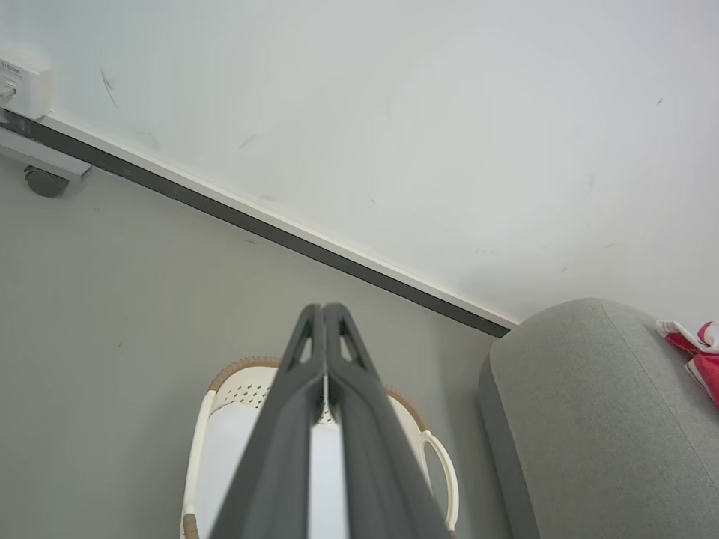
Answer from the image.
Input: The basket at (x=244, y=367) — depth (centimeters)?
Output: 40.9 centimetres.
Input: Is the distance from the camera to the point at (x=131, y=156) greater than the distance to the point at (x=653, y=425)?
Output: Yes.
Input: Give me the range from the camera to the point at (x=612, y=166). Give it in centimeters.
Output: 73.9 centimetres.
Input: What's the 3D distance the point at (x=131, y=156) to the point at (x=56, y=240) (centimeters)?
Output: 23.2 centimetres.
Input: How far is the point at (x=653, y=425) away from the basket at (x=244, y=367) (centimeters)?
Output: 51.7 centimetres.
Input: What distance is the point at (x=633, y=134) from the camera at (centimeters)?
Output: 70.3 centimetres.
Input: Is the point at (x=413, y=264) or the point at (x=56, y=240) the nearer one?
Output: The point at (x=56, y=240).
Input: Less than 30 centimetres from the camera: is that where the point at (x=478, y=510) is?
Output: No.
